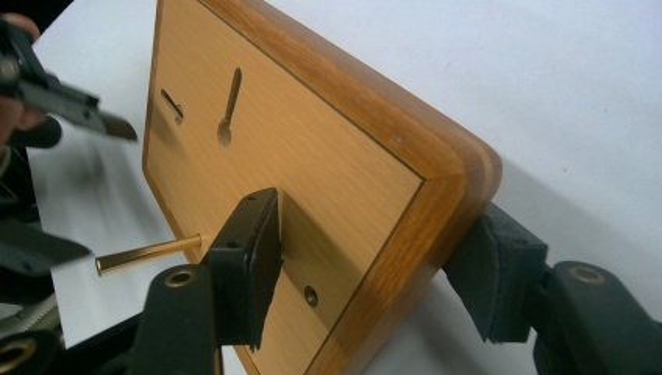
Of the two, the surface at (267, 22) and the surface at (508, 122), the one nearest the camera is the surface at (267, 22).
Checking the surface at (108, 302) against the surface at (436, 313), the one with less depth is the surface at (436, 313).
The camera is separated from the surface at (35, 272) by 14.0 cm.
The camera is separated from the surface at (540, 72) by 15.0 cm.
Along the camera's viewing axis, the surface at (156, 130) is 19.6 cm out.
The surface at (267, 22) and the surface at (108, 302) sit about 19.0 cm from each other.
